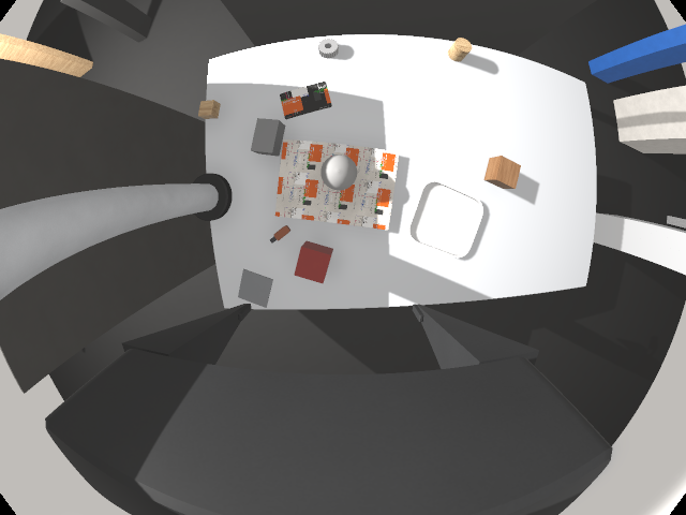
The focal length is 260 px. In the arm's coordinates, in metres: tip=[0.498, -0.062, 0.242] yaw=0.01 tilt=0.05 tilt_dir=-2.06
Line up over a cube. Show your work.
Cube: pixel (313, 262)
Going straight down, the gripper lands at: (344, 233)
Error right in the image ≈ -0.049 m
Error up in the image ≈ -0.041 m
Image right, in the arm's axes = (cos(yaw), sin(yaw)) = (cos(0.01), sin(0.01)) = (1.000, 0.010)
Image up, in the arm's axes = (-sin(yaw), cos(yaw)) = (-0.010, 1.000)
Move = error right × image right + error up × image up = -0.049 × (1.000, 0.010) + (-0.041) × (-0.010, 1.000) = (-0.049, -0.041) m
New position = tip + move = (0.498, -0.062) + (-0.049, -0.041) = (0.449, -0.103) m
Length of the move = √((-0.049)² + (-0.041)²) = 0.064 m
Lined up to begin with (within 0.02 m)? 0.064 ≥ 0.02, so no
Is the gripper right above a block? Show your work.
Block: pixel (268, 136)
Going straight down, the gripper lands at: (344, 233)
Error right in the image ≈ -0.121 m
Error up in the image ≈ 0.166 m
Image right, in the arm's axes = (cos(yaw), sin(yaw)) = (cos(0.01), sin(0.01)) = (1.000, 0.010)
Image up, in the arm's axes = (-sin(yaw), cos(yaw)) = (-0.010, 1.000)
Move = error right × image right + error up × image up = -0.121 × (1.000, 0.010) + 0.166 × (-0.010, 1.000) = (-0.123, 0.165) m
New position = tip + move = (0.498, -0.062) + (-0.123, 0.165) = (0.375, 0.103) m
Length of the move = √((-0.123)² + 0.165²) = 0.206 m
Lined up (within 0.02 m)? 0.206 ≥ 0.02, so no
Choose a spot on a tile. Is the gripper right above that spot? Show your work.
Tile: pixel (255, 288)
Going straight down, the gripper lands at: (344, 233)
Error right in the image ≈ -0.174 m
Error up in the image ≈ -0.106 m
Image right, in the arm's axes = (cos(yaw), sin(yaw)) = (cos(0.01), sin(0.01)) = (1.000, 0.010)
Image up, in the arm's axes = (-sin(yaw), cos(yaw)) = (-0.010, 1.000)
Move = error right × image right + error up × image up = -0.174 × (1.000, 0.010) + (-0.106) × (-0.010, 1.000) = (-0.173, -0.108) m
New position = tip + move = (0.498, -0.062) + (-0.173, -0.108) = (0.325, -0.170) m
Length of the move = √((-0.173)² + (-0.108)²) = 0.204 m
Lined up (within 0.02 m)? 0.204 ≥ 0.02, so no
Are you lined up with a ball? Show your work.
Ball: pixel (339, 172)
Going straight down, the gripper lands at: (344, 233)
Error right in the image ≈ -0.006 m
Error up in the image ≈ 0.100 m
Image right, in the arm's axes = (cos(yaw), sin(yaw)) = (cos(0.01), sin(0.01)) = (1.000, 0.010)
Image up, in the arm's axes = (-sin(yaw), cos(yaw)) = (-0.010, 1.000)
Move = error right × image right + error up × image up = -0.006 × (1.000, 0.010) + 0.100 × (-0.010, 1.000) = (-0.007, 0.100) m
New position = tip + move = (0.498, -0.062) + (-0.007, 0.100) = (0.491, 0.038) m
Length of the move = √((-0.007)² + 0.100²) = 0.100 m
Lined up (within 0.02 m)? 0.100 ≥ 0.02, so no
